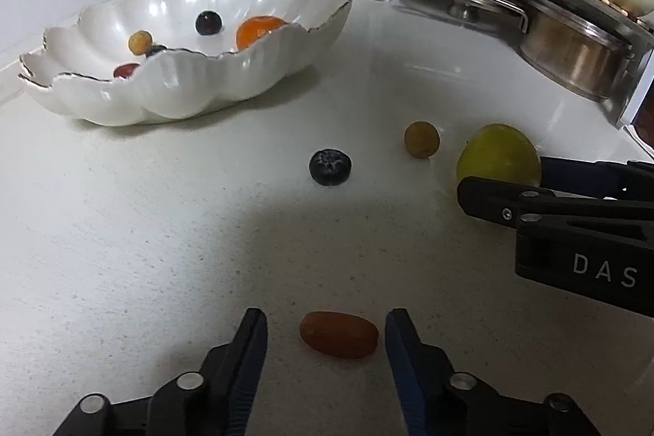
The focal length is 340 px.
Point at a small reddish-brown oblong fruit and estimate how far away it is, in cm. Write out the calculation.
Pixel: (337, 334)
Edges: (334, 356), (342, 312)
Span in the image = sqrt((342 - 334)^2 + (356 - 312)^2) = 45 px
Real span ≈ 1.7 cm
Depth = focal length * real span / span in the image = 340 * 1.7 / 45 = 12.8 cm
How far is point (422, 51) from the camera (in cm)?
32.0
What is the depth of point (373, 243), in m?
0.162
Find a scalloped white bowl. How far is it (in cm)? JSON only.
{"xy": [200, 75], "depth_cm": 15.9}
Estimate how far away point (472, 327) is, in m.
0.137
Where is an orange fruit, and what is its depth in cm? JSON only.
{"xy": [253, 28], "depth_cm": 23.8}
